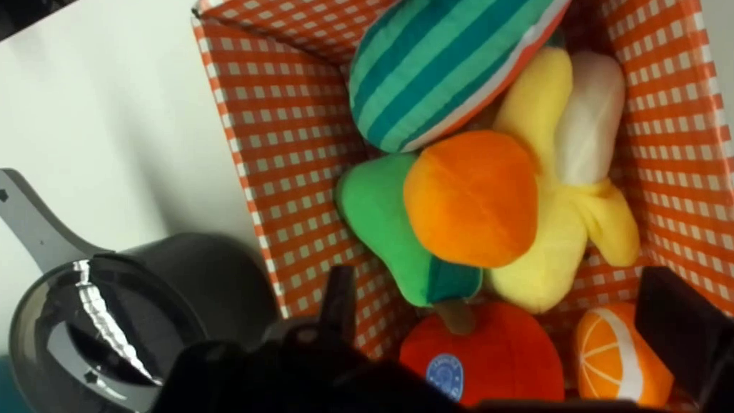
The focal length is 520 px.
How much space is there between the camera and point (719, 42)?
0.810 feet

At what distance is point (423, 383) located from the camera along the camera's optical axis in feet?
0.302

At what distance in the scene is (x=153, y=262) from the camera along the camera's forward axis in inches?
11.02

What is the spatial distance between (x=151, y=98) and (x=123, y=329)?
15.2 cm

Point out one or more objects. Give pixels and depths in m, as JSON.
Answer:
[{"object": "box", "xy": [273, 114], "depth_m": 0.240}]

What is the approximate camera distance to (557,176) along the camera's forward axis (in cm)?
21.5

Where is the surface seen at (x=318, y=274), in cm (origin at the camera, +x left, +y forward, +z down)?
(2.2, 24.5, 3.2)

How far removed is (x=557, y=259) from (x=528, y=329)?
0.124 feet

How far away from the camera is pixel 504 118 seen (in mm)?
213

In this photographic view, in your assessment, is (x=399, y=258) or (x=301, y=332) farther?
(x=399, y=258)

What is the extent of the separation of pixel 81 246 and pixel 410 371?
261 millimetres

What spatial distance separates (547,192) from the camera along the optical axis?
0.709 ft

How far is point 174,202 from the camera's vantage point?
0.356 meters

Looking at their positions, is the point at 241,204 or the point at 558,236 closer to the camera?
the point at 558,236

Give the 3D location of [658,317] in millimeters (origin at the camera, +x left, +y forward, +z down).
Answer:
(-80, 140, 31)

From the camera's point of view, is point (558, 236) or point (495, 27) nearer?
point (495, 27)

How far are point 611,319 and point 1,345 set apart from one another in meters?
0.450

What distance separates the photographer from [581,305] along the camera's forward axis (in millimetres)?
282
